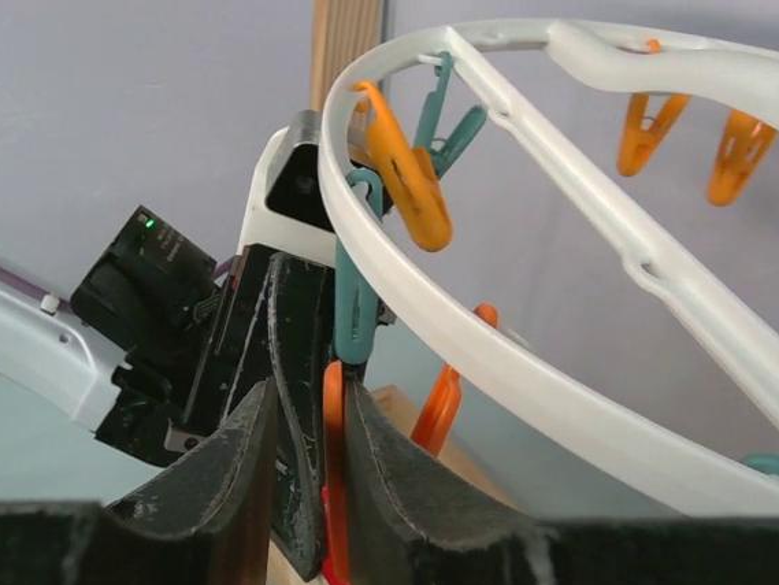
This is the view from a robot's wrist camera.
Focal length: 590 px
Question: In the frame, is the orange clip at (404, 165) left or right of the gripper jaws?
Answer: right

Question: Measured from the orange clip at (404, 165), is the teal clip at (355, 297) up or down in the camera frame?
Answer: down

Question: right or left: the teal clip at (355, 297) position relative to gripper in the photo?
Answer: right

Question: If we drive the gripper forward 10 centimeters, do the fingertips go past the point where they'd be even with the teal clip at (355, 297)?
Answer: yes

